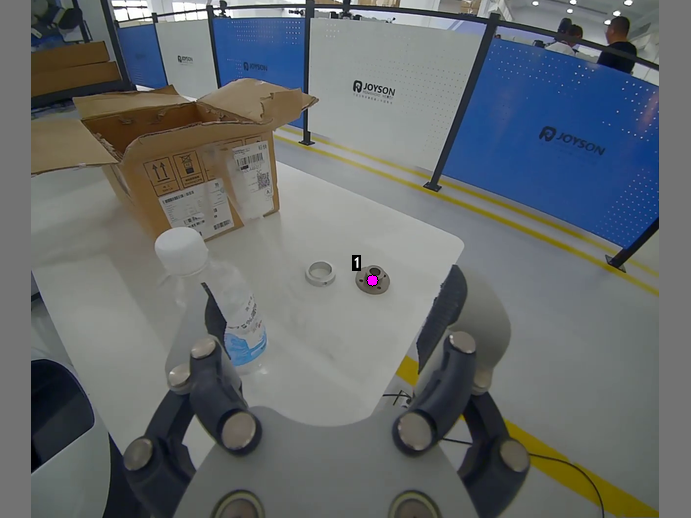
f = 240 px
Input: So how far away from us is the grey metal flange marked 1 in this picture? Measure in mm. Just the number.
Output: 362
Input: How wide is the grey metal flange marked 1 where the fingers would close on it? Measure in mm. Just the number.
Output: 54
